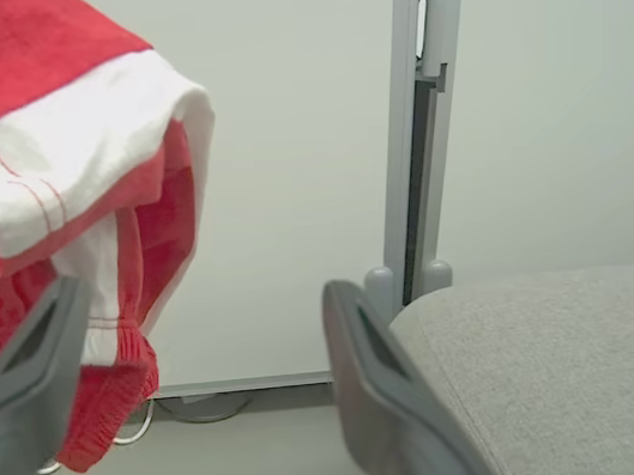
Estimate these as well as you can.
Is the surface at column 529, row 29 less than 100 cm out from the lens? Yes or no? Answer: yes
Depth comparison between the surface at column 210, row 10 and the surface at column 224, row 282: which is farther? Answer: the surface at column 224, row 282
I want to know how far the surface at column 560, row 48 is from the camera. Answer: 74.0 cm
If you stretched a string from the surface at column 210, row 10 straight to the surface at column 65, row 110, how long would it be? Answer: 55.4 cm
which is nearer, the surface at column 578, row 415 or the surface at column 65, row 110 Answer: the surface at column 65, row 110
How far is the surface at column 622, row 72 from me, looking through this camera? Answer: 76.6 cm
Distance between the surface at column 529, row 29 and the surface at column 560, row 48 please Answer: 4.7 cm
